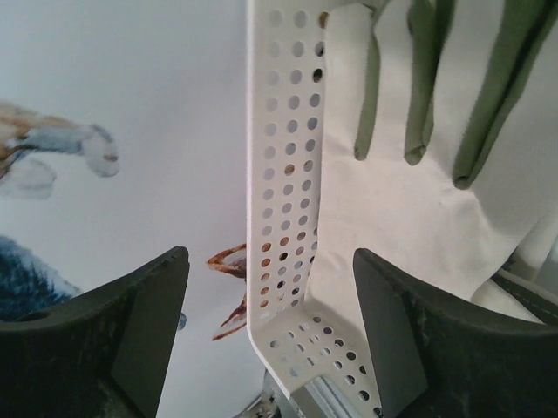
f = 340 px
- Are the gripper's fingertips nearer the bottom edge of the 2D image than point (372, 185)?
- Yes.
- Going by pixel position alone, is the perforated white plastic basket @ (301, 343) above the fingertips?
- No.
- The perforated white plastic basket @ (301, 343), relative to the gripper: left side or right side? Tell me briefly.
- Right.
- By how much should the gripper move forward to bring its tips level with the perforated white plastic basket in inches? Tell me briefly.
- About 0.7 inches along the axis.
